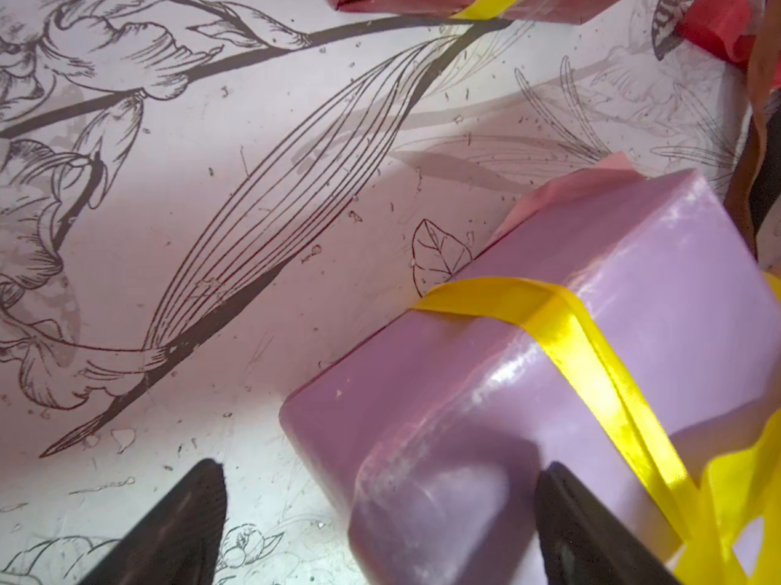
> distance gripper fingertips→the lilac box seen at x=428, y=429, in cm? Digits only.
1.8
